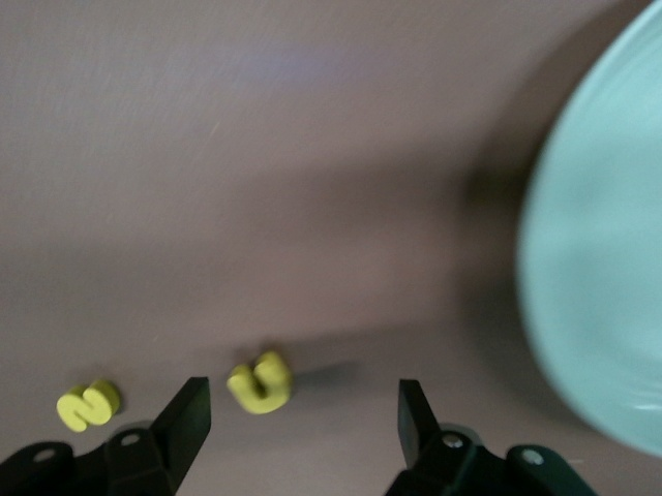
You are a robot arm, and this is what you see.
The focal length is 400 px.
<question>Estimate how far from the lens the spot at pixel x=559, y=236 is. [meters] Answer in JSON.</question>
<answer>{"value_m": 0.150}</answer>
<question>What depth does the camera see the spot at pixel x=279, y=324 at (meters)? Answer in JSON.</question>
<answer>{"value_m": 0.177}</answer>
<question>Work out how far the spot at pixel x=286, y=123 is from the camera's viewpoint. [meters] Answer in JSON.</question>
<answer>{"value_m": 0.153}</answer>
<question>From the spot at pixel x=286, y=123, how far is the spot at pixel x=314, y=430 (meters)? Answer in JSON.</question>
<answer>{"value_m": 0.141}</answer>
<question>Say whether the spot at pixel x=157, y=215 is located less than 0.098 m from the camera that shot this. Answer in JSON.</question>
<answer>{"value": false}</answer>
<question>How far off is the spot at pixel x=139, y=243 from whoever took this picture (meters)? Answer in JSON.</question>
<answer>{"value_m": 0.167}</answer>
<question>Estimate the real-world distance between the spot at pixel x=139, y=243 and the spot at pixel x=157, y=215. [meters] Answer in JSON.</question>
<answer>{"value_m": 0.015}</answer>
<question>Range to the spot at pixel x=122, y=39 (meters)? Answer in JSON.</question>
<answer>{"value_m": 0.146}</answer>
